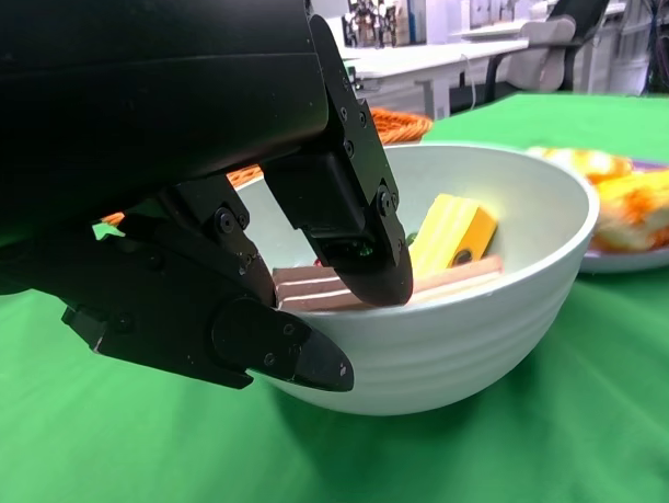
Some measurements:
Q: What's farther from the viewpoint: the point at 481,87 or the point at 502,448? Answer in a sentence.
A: Of the point at 481,87 and the point at 502,448, the one sitting further away is the point at 481,87.
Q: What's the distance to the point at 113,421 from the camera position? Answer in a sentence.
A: The point at 113,421 appears at a camera distance of 243 mm.
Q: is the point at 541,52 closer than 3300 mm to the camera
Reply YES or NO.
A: YES.
